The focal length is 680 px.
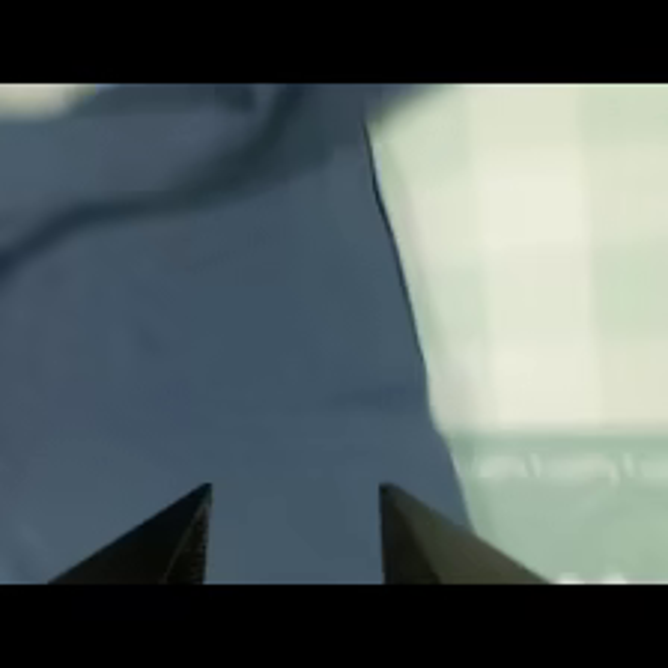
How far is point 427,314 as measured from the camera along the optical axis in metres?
0.307

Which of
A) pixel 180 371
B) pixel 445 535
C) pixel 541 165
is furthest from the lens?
pixel 180 371

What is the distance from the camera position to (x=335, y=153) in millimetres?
301

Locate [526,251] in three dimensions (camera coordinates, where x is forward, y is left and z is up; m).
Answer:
(0.281, -0.097, 0.049)

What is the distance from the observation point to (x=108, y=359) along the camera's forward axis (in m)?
0.387

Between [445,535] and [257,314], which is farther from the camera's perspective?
[257,314]

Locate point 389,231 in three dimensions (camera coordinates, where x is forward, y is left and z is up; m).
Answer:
(0.304, -0.044, 0.062)

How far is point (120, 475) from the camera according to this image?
0.409 meters

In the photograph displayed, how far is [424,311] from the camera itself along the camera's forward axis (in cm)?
30.8

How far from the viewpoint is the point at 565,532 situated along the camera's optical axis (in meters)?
0.306

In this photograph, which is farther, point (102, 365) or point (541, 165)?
point (102, 365)

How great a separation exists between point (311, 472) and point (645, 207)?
0.193 meters

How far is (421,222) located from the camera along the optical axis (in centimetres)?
29.8

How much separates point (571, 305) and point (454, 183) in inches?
2.73

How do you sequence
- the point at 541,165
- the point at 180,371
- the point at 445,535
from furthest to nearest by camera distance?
the point at 180,371
the point at 541,165
the point at 445,535

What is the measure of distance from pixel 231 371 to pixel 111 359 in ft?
0.252

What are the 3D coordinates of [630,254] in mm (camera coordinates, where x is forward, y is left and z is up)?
(264, -131, 45)

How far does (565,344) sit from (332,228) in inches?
4.43

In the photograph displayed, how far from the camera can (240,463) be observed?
0.371m

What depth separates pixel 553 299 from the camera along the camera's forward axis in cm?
28.1

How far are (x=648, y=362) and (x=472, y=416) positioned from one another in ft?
0.245

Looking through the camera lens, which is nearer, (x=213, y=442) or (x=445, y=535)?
(x=445, y=535)

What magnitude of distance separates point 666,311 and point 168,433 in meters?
0.252
